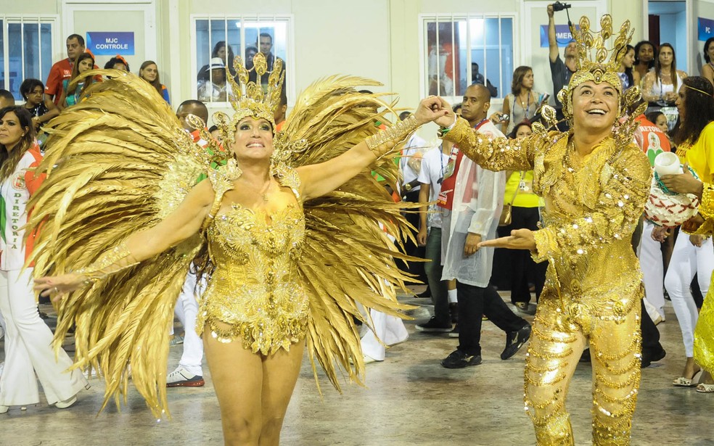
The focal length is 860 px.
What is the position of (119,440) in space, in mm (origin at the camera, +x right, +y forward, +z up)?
(-1382, 4996, -1266)

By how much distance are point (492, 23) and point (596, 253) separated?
9.00 metres

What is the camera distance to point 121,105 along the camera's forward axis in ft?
13.8

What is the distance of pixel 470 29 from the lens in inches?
485

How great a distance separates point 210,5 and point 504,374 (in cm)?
774

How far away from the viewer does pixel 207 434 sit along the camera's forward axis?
200 inches

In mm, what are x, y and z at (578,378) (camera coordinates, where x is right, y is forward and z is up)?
(1601, 6203, -1127)

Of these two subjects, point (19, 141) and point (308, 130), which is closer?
point (308, 130)

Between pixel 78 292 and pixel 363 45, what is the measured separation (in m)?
8.53

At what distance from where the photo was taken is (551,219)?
400 cm

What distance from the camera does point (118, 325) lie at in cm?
398

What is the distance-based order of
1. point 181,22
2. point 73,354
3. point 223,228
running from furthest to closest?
1. point 181,22
2. point 73,354
3. point 223,228

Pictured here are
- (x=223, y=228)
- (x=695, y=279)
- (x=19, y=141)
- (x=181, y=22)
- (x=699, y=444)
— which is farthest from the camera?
(x=181, y=22)

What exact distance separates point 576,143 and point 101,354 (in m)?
2.44

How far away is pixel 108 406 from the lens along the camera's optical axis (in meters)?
5.77

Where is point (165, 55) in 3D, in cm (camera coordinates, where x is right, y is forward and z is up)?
(-271, 1216, 237)

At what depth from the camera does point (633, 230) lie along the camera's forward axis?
152 inches

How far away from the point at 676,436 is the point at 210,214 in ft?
9.80

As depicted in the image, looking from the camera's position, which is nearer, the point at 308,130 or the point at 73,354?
the point at 308,130

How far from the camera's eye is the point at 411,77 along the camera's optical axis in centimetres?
1220

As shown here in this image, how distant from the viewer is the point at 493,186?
240 inches

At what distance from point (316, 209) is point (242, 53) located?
8285 mm

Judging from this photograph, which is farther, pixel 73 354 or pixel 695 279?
pixel 695 279
